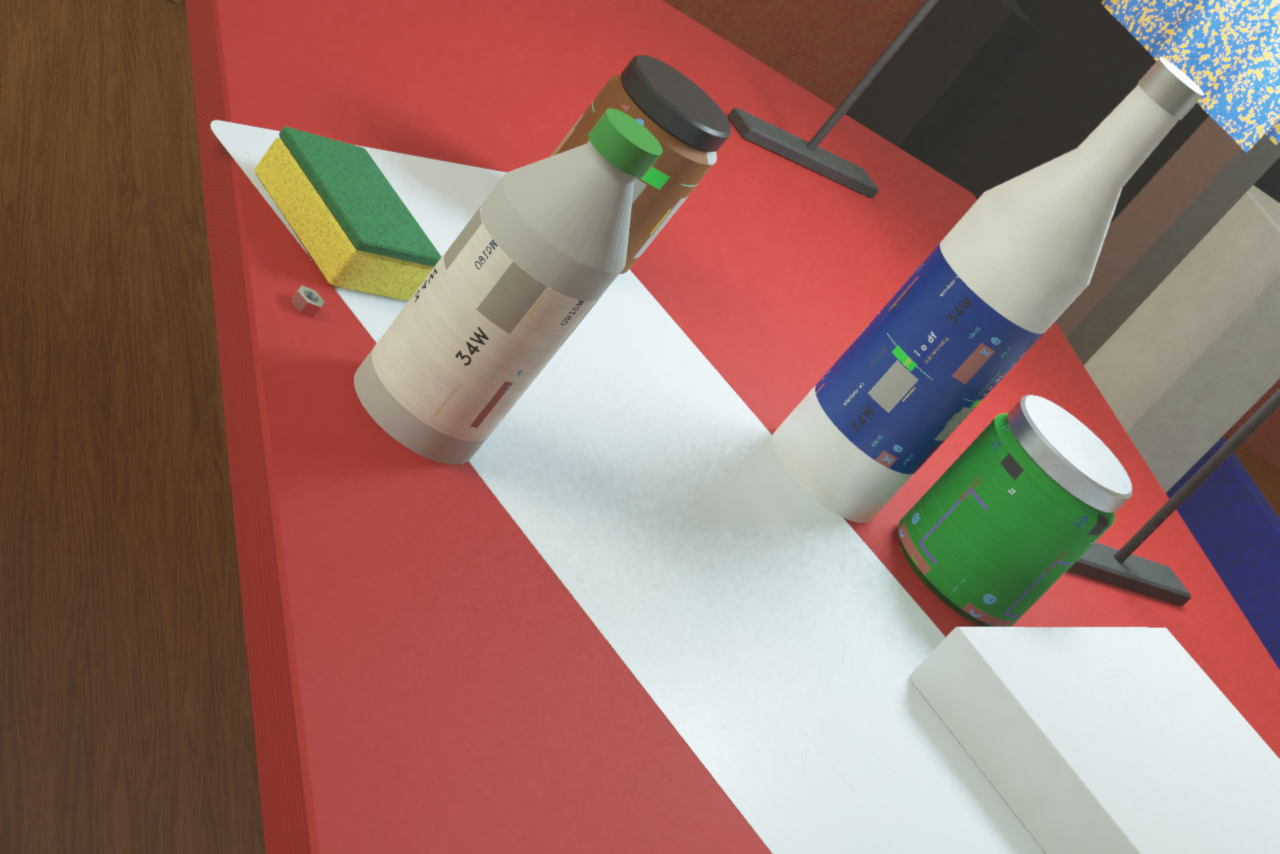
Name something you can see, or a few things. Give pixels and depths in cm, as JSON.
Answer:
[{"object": "jar", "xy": [1013, 513], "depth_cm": 117.2}]

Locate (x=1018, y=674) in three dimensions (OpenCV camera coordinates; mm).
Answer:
(193, 126, 1083)

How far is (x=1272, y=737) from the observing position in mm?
1385

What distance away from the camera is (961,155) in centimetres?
374.2

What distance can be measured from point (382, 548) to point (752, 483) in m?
0.34

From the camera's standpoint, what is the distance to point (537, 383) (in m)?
1.08

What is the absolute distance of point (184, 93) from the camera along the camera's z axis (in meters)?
2.90

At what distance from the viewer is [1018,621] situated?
1.25 m

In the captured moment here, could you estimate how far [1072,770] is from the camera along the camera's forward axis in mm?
1036

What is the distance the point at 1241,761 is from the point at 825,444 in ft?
0.97

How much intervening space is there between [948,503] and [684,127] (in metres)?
0.26

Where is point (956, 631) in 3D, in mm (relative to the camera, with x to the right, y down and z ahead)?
(161, 104, 1080)

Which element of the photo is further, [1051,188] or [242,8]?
[242,8]

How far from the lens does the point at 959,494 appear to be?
1.19 metres

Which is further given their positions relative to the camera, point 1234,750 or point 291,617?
point 1234,750

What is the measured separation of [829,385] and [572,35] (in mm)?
493

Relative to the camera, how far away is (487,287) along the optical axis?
91.1 cm

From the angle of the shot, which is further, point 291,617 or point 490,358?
point 490,358
